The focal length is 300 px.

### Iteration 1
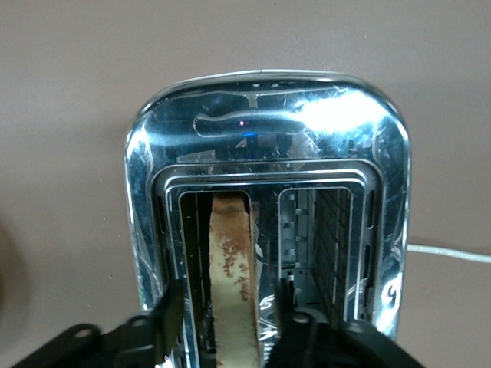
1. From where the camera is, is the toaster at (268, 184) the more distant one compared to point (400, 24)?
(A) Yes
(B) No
B
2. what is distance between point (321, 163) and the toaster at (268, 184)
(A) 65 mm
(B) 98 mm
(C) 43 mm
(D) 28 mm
D
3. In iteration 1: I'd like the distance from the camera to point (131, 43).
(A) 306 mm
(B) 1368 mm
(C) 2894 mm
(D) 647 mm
A

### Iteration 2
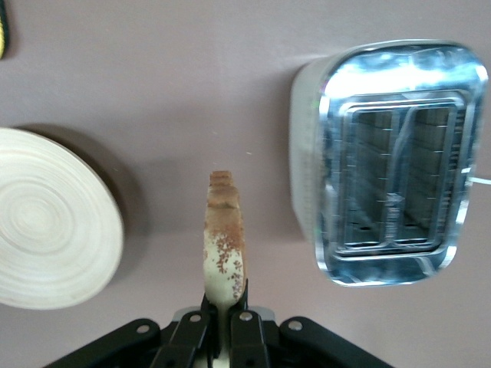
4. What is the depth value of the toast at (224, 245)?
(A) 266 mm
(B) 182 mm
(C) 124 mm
C
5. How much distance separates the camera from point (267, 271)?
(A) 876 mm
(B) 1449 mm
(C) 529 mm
C
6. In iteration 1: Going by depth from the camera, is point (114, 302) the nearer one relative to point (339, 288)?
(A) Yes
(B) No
B

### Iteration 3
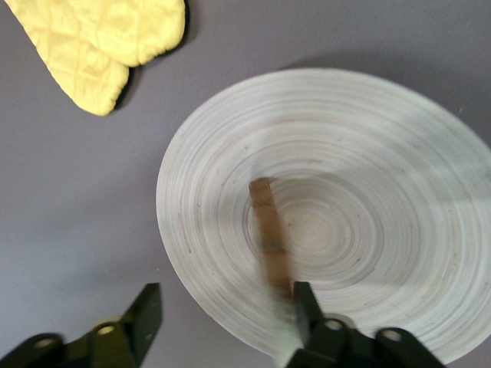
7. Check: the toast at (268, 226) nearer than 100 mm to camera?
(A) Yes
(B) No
B
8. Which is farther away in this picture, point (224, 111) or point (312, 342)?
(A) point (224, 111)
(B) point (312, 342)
A
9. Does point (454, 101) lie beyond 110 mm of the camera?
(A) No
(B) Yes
B

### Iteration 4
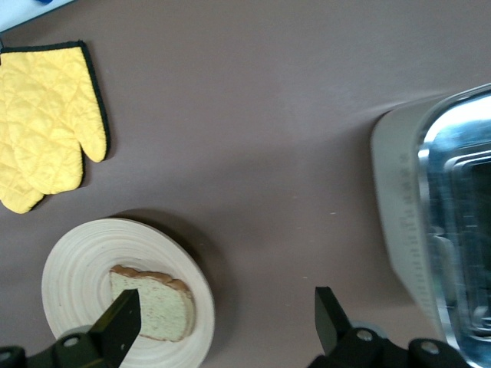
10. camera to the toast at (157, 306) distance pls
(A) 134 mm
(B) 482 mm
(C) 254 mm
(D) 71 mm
B
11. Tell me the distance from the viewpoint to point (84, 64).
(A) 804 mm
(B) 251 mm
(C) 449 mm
C

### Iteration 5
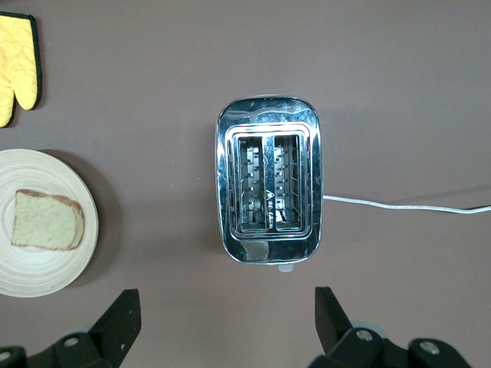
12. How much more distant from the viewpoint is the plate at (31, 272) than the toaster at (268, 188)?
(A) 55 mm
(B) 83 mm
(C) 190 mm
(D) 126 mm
C

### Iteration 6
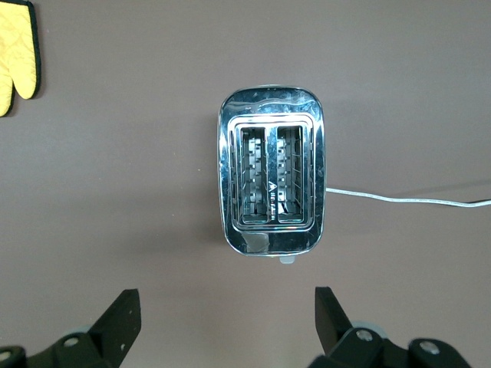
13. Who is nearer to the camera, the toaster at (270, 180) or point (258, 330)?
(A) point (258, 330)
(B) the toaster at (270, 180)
B
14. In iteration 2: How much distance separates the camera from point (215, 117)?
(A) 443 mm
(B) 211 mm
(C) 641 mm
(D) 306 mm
A
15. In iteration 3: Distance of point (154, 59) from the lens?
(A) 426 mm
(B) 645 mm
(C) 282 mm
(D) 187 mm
C
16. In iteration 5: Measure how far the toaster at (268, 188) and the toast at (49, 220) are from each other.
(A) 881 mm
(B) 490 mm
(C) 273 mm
B
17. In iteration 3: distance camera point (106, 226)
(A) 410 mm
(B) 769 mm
A
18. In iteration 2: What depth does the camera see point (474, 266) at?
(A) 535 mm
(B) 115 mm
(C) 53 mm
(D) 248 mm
A
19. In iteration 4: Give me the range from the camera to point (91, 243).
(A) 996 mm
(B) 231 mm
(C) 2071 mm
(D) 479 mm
D
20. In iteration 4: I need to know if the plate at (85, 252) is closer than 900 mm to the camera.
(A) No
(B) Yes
B
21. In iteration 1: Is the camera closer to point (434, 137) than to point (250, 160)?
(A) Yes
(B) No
B
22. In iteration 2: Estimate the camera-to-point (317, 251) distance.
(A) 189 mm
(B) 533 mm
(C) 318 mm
C
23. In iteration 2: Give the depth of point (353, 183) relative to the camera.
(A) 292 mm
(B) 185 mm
A
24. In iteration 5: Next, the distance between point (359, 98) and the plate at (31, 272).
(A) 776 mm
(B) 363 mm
A
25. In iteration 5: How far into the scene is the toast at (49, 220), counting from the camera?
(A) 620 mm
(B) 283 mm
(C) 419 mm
A
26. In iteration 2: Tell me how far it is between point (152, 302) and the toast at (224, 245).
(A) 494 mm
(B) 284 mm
A
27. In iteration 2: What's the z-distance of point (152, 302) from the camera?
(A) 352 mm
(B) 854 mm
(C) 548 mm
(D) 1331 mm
C
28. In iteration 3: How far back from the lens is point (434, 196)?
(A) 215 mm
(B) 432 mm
A
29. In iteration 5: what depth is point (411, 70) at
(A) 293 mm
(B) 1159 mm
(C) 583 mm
C
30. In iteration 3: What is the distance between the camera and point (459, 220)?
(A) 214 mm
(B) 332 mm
A
